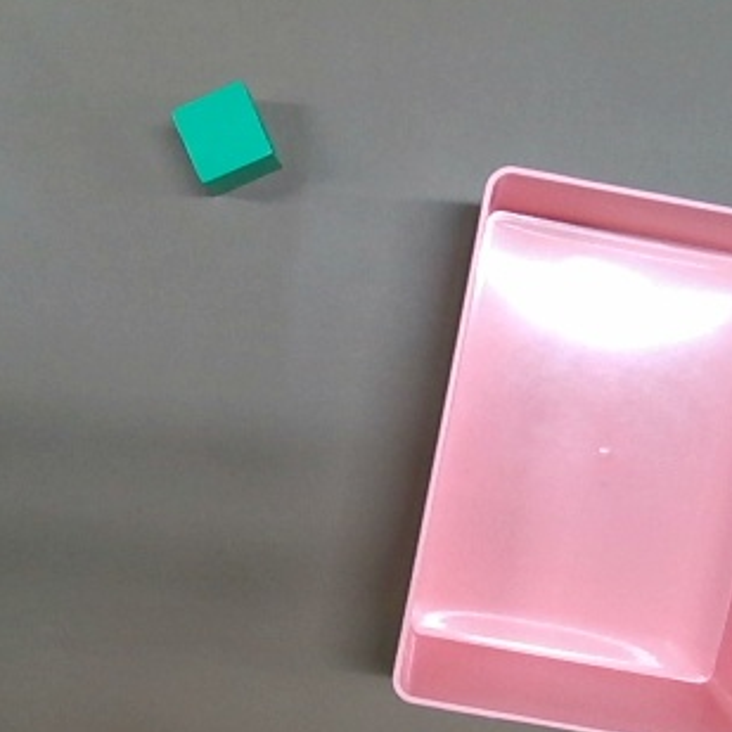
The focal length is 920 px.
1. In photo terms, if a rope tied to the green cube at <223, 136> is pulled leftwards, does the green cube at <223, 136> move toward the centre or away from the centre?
away from the centre
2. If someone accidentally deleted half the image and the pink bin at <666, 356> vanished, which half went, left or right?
right
